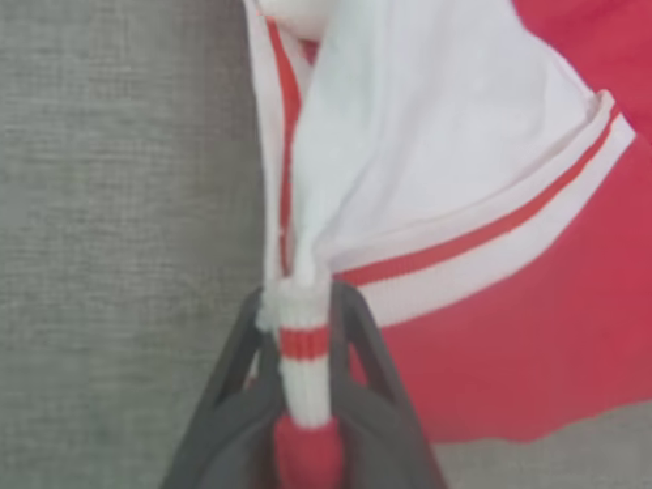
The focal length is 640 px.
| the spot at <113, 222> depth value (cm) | 16.3 |
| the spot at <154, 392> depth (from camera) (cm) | 16.0 |
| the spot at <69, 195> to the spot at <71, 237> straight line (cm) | 1.1 |
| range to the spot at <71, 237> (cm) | 16.0 |
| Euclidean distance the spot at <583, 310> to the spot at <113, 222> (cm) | 13.2 |
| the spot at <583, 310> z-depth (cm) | 18.4 |
